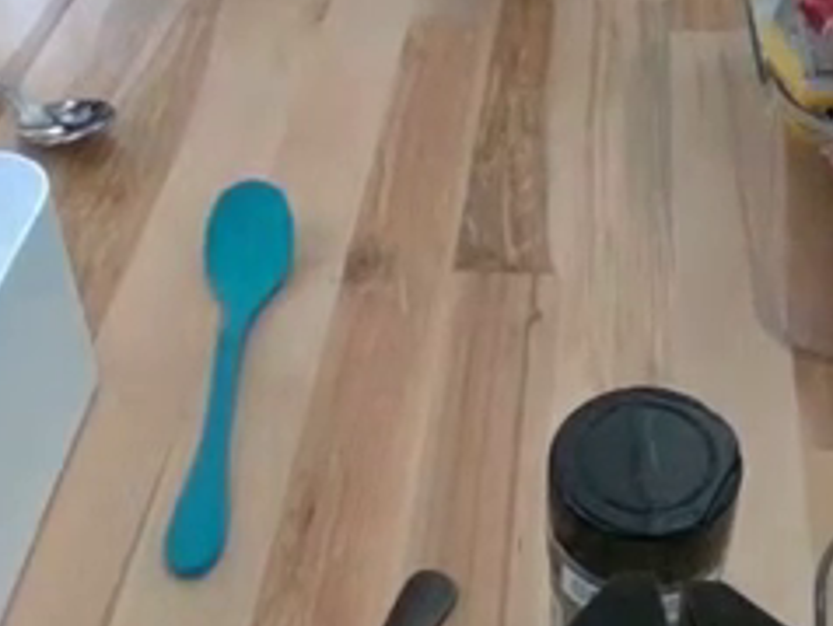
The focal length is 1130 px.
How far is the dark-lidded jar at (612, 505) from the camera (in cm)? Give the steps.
Actual size ≈ 4.2 cm
Edges: (546, 510), (735, 497)
Apparent size = √((735 − 546)² + (510 − 497)²) = 189 px
Depth = focal length × actual size / apparent size = 1130 × 4.2 / 189 = 25.1 cm
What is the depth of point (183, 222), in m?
0.474
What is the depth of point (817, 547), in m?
0.371
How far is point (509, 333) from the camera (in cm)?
43.3
